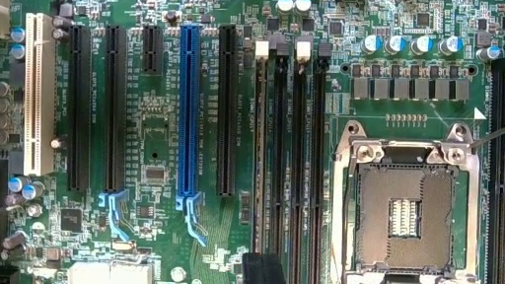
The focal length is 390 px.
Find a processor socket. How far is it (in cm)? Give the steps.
Position in the image: (403, 217)
Opposite edges: (332, 218), (477, 221)
Span in pixels = √((477 − 332)² + (221 − 218)²) = 145 px
True span ≈ 7.7 cm
Distance = focal length × true span ÷ span in pixels = 390 × 7.7 ÷ 145 = 20.7 cm
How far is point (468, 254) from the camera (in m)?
0.205
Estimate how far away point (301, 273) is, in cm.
20.9
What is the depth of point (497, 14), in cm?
20.4
